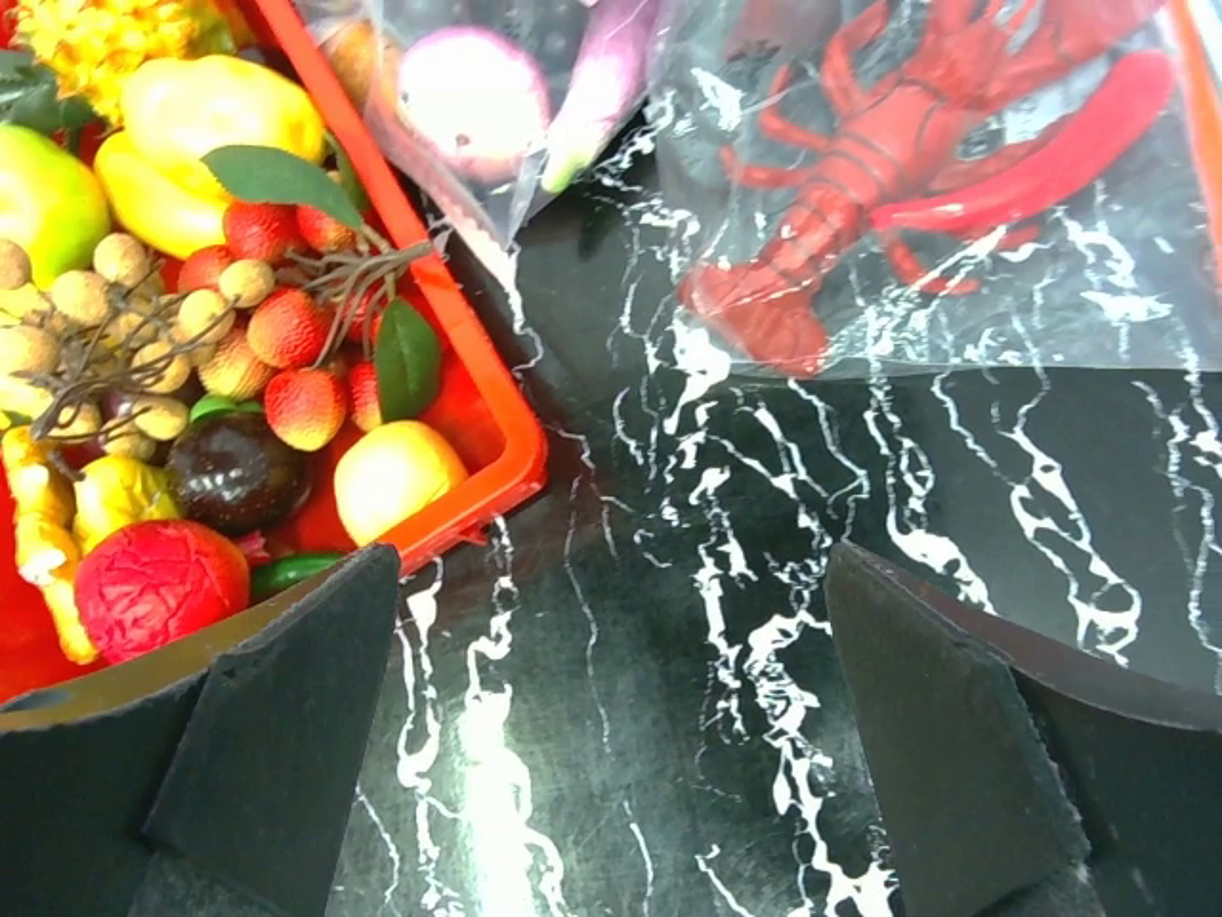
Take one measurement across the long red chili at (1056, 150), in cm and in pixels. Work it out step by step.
Physical span ≈ 13.5 cm
Edges: (927, 230), (1173, 79)
Apparent span = √((1173 - 927)² + (230 - 79)²) = 289 px
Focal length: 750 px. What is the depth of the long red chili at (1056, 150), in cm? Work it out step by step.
Depth = focal length · physical span / apparent span = 750 · 13.5 / 289 = 35.0 cm
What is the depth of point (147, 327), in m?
0.337
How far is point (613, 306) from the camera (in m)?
0.393
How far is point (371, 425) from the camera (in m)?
0.371
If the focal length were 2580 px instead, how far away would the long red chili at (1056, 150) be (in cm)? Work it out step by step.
Depth = focal length · physical span / apparent span = 2580 · 13.5 / 289 = 120.5 cm
